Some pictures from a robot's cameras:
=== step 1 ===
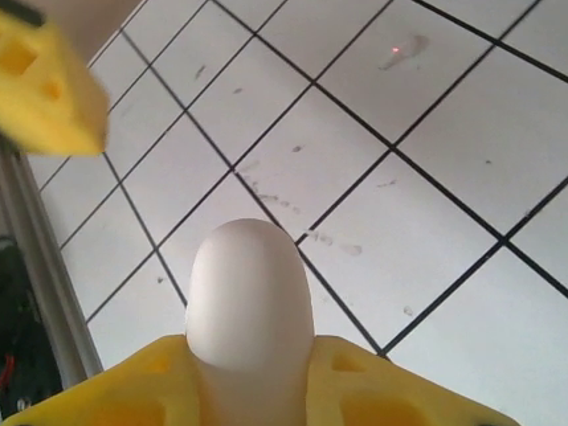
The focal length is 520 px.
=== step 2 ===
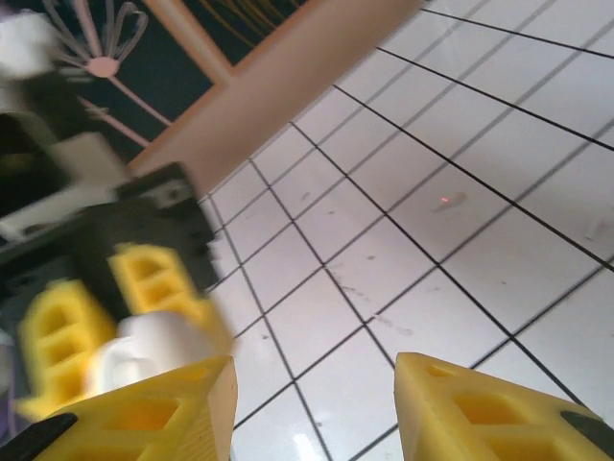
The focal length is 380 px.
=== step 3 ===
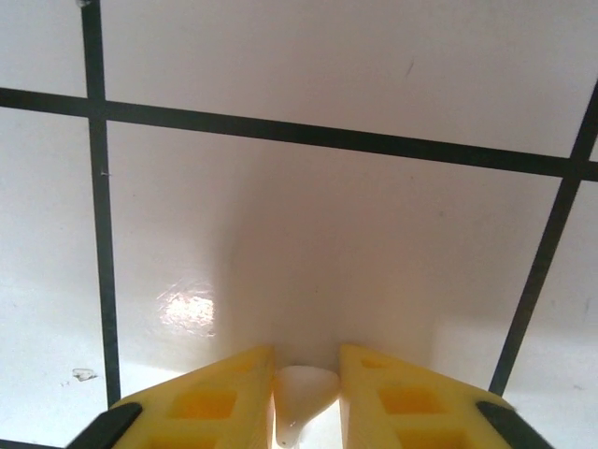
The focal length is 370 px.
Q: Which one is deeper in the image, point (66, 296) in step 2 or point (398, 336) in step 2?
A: Of point (398, 336) in step 2 and point (66, 296) in step 2, the one with the larger depth is point (398, 336) in step 2.
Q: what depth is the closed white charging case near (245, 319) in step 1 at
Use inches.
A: The camera is separated from the closed white charging case near (245, 319) in step 1 by 3.2 inches.
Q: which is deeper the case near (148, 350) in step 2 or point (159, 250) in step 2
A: Of the case near (148, 350) in step 2 and point (159, 250) in step 2, the one farther from the camera is point (159, 250) in step 2.
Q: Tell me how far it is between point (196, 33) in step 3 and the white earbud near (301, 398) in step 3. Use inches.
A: The Euclidean distance from point (196, 33) in step 3 to the white earbud near (301, 398) in step 3 measures 3.3 inches.
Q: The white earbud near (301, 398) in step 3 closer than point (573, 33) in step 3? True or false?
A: false
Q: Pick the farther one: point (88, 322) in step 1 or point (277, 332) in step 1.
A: Between point (88, 322) in step 1 and point (277, 332) in step 1, the greater distance from the camera belongs to point (88, 322) in step 1.
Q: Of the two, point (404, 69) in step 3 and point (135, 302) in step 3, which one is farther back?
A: Out of point (404, 69) in step 3 and point (135, 302) in step 3, the one further from the camera is point (135, 302) in step 3.
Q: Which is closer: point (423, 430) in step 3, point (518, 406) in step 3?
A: In the depth comparison of point (423, 430) in step 3 and point (518, 406) in step 3, the closer one is point (423, 430) in step 3.
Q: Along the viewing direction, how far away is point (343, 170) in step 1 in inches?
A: The camera is separated from point (343, 170) in step 1 by 15.4 inches.
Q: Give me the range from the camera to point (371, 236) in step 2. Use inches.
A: Measured from the camera, point (371, 236) in step 2 is 18.2 inches away.
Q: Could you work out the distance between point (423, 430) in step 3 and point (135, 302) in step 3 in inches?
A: The estimated distance from point (135, 302) in step 3 to point (423, 430) in step 3 is 2.8 inches.
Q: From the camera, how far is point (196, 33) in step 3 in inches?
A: The camera is separated from point (196, 33) in step 3 by 2.8 inches.
